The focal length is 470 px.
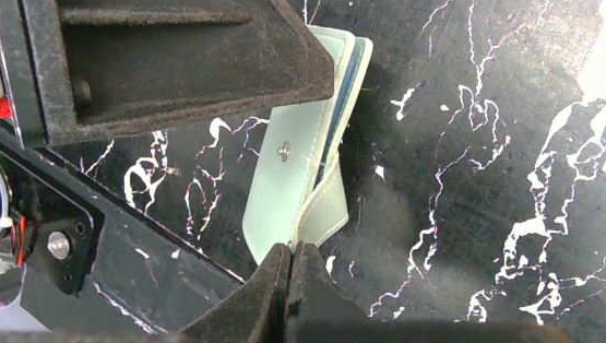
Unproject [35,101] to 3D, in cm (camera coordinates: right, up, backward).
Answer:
(-5.1, 1.3, -9.2)

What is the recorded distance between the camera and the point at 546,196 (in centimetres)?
20.3

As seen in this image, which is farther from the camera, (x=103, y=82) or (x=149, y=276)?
(x=149, y=276)

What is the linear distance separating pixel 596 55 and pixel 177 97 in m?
0.169

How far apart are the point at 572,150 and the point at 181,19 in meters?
0.168

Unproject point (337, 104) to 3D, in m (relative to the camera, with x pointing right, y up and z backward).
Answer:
(0.013, 0.025, -0.177)

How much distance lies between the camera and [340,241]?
248 mm

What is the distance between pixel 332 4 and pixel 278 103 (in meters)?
0.119

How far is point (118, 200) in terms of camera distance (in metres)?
0.315

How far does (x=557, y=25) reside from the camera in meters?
0.196

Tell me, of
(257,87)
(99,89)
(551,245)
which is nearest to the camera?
(99,89)

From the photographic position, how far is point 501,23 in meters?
0.205

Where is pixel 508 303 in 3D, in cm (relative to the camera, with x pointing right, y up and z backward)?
(9.6, -6.2, -21.5)

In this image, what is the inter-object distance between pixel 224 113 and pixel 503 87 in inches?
5.40

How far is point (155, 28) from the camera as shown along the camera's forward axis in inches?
4.49

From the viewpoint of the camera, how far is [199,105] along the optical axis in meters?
0.121

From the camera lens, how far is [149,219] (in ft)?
1.001

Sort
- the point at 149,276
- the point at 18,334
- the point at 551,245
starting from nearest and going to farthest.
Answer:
the point at 18,334 < the point at 551,245 < the point at 149,276

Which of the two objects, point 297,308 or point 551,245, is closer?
point 297,308

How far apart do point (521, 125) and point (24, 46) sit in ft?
0.614

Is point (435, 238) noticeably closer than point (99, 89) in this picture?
No

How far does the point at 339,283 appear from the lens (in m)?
0.251

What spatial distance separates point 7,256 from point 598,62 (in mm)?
409
